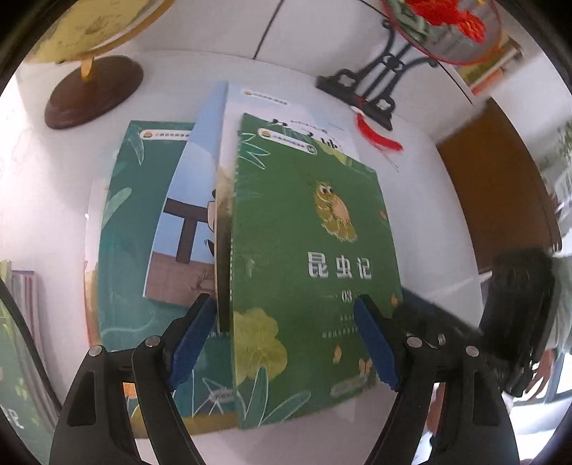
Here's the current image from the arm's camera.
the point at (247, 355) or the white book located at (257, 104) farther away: white book located at (257, 104)
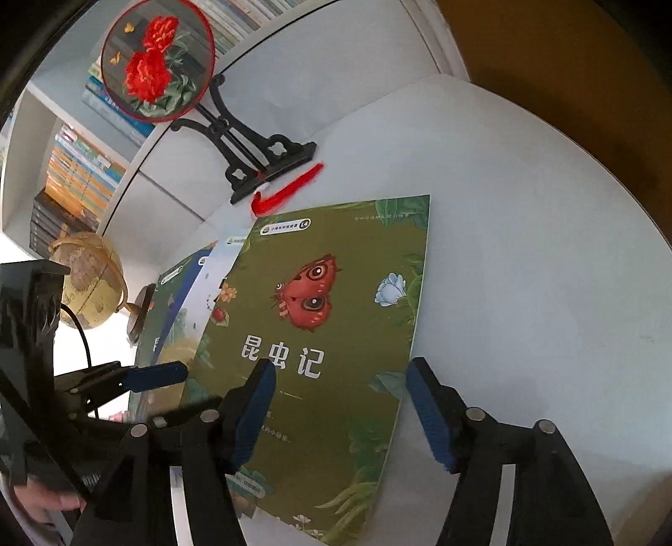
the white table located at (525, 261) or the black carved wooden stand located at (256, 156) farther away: black carved wooden stand
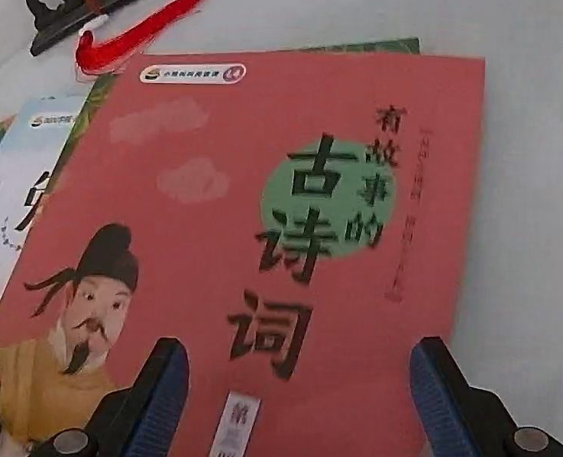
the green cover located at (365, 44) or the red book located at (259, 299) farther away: green cover
